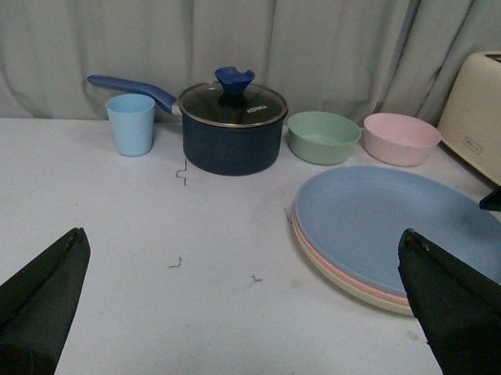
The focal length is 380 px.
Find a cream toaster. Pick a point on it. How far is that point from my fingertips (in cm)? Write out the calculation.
Where the fingertips would meet: at (234, 231), depth ≈ 10.2 cm
Cream toaster: at (483, 113), depth ≈ 57.6 cm
Forward = object depth − fingertip depth = 57.6 − 10.2 = 47.4 cm
Right of the fingertips ≈ 42.2 cm
Down from the fingertips ≈ -8.0 cm
Straight-line distance = √(forward² + right² + down²) = √(47.4² + 42.2² + (-8.0)²) = 64.0 cm
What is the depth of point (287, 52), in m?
0.626
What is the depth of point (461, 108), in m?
0.620
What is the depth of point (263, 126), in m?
0.536
